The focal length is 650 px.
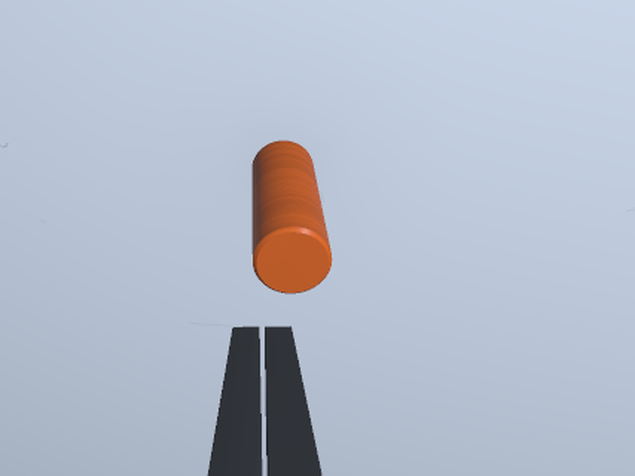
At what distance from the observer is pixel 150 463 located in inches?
9.11

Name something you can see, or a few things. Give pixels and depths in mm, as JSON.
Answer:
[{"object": "cylinder", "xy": [287, 219], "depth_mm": 135}]

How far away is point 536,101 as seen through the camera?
174 mm

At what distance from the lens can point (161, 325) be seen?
20.0 centimetres

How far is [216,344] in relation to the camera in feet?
0.675

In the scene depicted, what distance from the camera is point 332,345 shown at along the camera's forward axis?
0.689ft

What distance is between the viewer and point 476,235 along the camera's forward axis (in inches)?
7.62

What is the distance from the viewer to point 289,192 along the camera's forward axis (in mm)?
146

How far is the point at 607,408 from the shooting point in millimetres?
234

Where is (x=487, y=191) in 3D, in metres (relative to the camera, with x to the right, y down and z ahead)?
(0.046, -0.013, 0.186)
